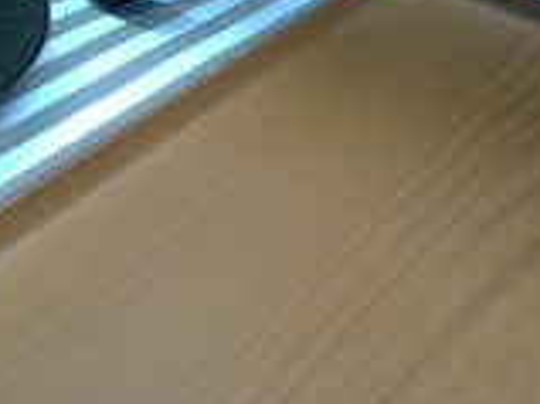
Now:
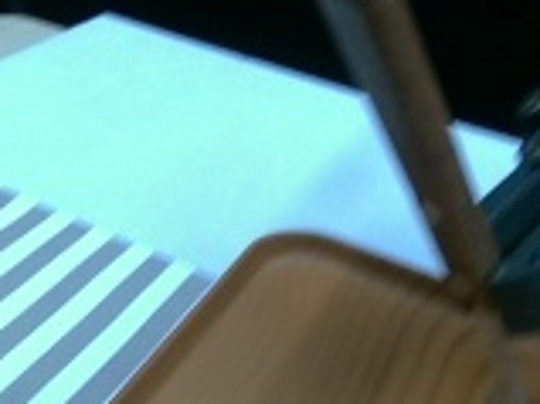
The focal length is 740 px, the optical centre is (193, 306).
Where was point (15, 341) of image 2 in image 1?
[176, 14]
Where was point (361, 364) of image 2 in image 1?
[477, 59]
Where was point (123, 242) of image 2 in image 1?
out of view
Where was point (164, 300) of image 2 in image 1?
[303, 4]
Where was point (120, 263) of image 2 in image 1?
out of view
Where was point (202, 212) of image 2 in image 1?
out of view
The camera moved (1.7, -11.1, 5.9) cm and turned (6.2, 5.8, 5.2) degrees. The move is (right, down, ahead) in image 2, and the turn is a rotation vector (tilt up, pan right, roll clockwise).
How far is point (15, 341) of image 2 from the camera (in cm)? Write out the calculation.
Match in image 1: (176, 14)
Lens distortion: small
Without the rotation = (176, 14) rotated by (-6.2, -5.8, -5.2) degrees = (80, 107)
Shift in y = 107 - 341 = -234 px
Pixels from centre = 107 - 306 = -199 px
Depth = (focal length * move down - pixels from centre * move ahead) / shift = (740 * (-11.1) - (-199) * 5.9) / (-234) = (-8214 - (-1174.1)) / (-234) = -7039.9 / (-234) = 30.1 cm
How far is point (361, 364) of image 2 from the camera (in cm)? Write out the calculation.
Match in image 1: (477, 59)
Lens distortion: small
Without the rotation = (477, 59) rotated by (-6.2, -5.8, -5.2) degrees = (369, 132)
Shift in y = 132 - 364 = -232 px
Pixels from centre = 132 - 306 = -174 px
Depth = (focal length * move down - pixels from centre * move ahead) / shift = (740 * (-11.1) - (-174) * 5.9) / (-232) = (-8214 - (-1026.6)) / (-232) = -7187.4 / (-232) = 31.0 cm
